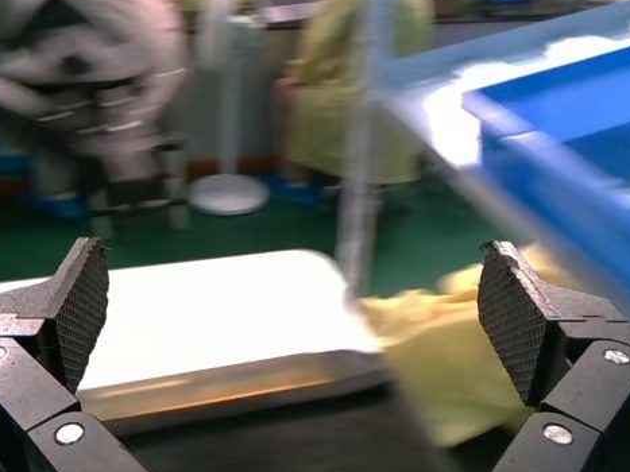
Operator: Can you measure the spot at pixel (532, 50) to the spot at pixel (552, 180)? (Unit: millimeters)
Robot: It comes to 357 millimeters.
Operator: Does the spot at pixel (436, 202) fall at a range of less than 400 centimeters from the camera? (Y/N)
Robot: Y.
